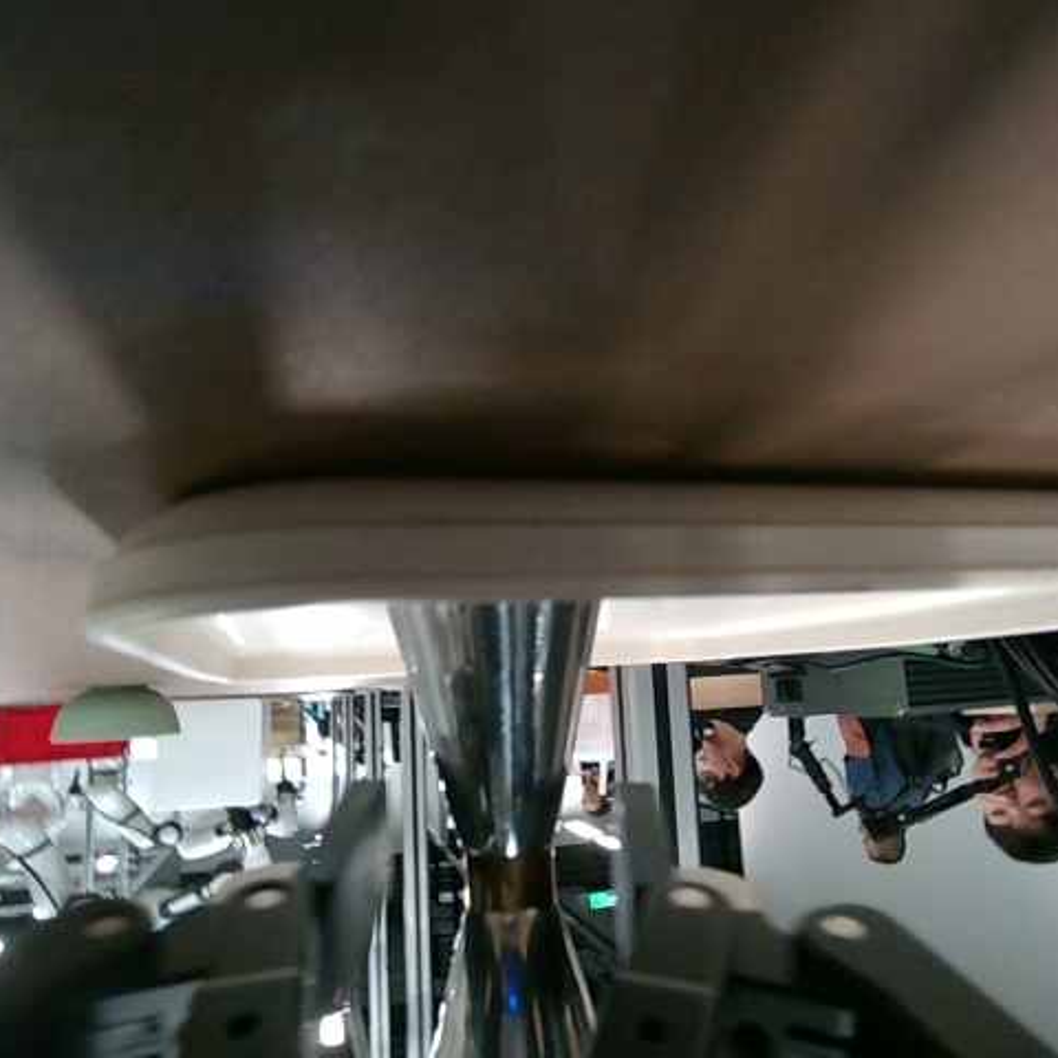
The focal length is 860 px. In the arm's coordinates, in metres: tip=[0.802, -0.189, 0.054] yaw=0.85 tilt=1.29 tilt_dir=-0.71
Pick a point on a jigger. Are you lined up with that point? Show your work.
Jigger: at (492, 704)
Spot straight below the gripper: (483, 639)
Gap right in the image ~ 0.005 m
Gap up in the image ~ 0.051 m (as if seen from straight overhead; perspective puts the point's pixel below the landing spot)
Image right, in the arm's axes = (cos(yaw), sin(yaw)) = (cos(0.85), sin(0.85)) = (0.660, 0.751)
Image up, in the arm's axes = (-sin(yaw), cos(yaw)) = (-0.751, 0.660)
Move = gap right * image right + gap up * image up = 0.005 * (0.660, 0.751) + 0.051 * (-0.751, 0.660) = (-0.035, 0.037) m
Goal = tip + move = (0.802, -0.189) + (-0.035, 0.037) = (0.767, -0.152) m
Length of the move = sqrt((-0.035)**2 + 0.037**2) = 0.051 m
Lined up (within 0.02 m)? 0.051 >= 0.02, so no
